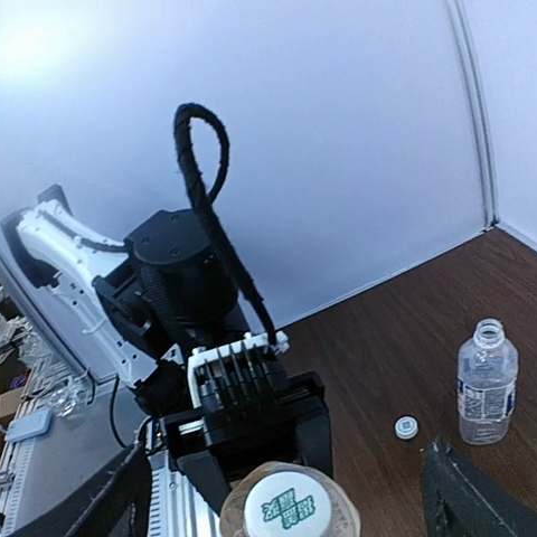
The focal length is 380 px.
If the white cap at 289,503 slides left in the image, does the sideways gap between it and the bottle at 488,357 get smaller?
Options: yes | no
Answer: no
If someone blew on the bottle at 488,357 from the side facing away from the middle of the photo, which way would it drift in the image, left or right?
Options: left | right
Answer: left
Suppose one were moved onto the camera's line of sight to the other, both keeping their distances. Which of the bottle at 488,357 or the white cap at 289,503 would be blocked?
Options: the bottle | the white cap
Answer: the bottle
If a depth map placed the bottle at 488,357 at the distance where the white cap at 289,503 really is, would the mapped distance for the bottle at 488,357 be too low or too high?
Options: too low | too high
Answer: too low
